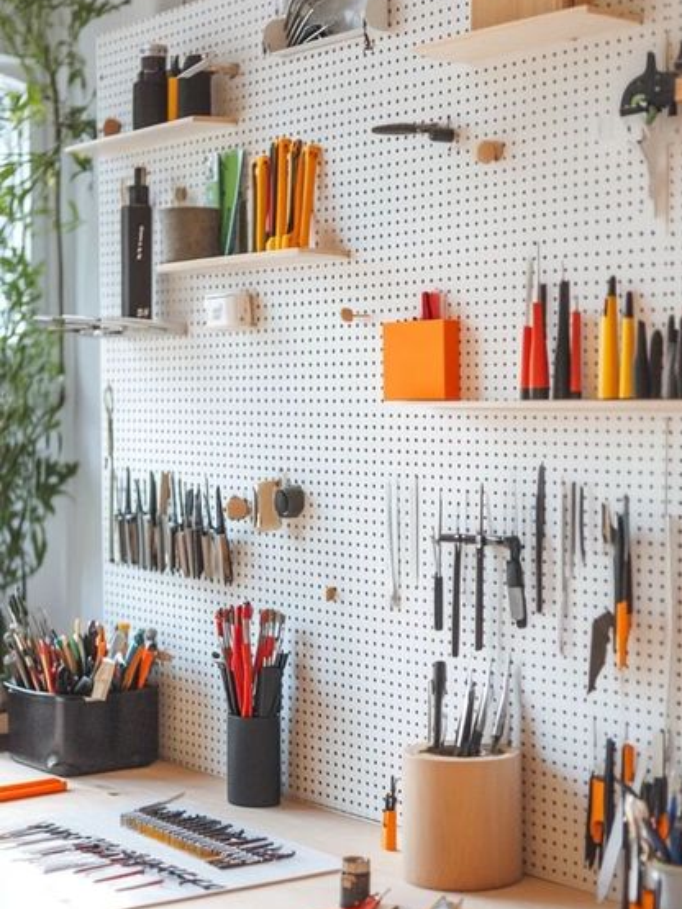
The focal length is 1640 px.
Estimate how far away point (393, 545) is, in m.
2.330
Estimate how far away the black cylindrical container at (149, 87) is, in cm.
268.0
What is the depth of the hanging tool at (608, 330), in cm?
195.0
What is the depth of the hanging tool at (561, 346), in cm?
201.6
